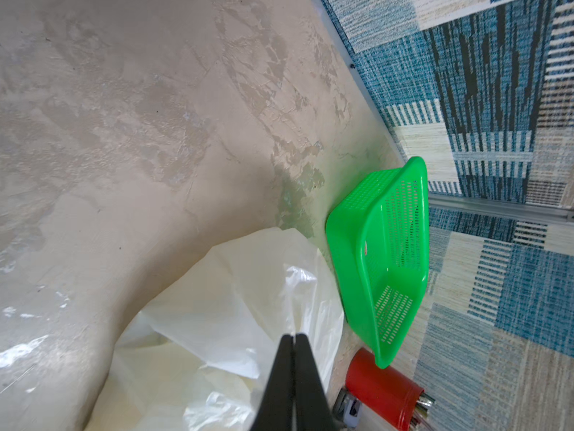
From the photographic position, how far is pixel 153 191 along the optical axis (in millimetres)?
243

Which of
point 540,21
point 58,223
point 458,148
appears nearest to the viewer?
point 58,223

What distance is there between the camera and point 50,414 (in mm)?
220

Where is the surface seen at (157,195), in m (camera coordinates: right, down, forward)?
(-0.126, -0.019, 0.246)

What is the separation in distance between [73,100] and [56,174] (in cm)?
5.6

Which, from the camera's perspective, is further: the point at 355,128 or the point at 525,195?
the point at 525,195

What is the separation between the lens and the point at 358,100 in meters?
0.45

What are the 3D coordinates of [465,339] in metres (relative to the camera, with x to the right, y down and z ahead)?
(0.486, 0.315, 0.645)

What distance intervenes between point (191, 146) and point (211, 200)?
0.06 metres

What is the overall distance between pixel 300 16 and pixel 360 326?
51.2 centimetres

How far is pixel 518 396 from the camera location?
54.8 centimetres

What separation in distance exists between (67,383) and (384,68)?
58.4 centimetres

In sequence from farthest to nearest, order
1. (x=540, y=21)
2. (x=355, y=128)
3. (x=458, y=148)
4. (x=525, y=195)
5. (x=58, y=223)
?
(x=525, y=195) > (x=458, y=148) > (x=355, y=128) > (x=540, y=21) > (x=58, y=223)

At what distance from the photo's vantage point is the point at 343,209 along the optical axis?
1.397 ft

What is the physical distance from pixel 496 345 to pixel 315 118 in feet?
2.30

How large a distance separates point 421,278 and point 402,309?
3.57 inches

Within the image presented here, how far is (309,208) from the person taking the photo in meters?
0.41

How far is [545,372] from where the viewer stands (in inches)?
20.91

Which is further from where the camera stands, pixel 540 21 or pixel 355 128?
pixel 355 128

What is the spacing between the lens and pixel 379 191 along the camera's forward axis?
0.42 m

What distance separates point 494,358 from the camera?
1.950ft

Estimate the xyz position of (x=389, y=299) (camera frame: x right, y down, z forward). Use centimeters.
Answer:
(27.0, 20.4, 63.0)

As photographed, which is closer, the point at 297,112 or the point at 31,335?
the point at 31,335
